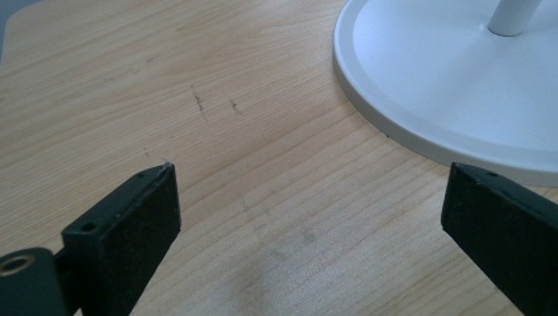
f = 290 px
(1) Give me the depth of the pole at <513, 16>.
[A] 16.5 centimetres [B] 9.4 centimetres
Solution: A
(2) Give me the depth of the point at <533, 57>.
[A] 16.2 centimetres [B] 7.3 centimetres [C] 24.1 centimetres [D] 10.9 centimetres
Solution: A
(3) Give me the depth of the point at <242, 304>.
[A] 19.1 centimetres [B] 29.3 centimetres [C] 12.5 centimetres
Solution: C
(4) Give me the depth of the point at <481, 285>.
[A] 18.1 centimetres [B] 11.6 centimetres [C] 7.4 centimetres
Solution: B
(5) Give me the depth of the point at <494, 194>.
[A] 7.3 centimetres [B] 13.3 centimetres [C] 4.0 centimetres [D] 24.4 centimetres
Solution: A
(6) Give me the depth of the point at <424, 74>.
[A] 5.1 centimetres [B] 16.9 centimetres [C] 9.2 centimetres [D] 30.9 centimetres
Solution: B
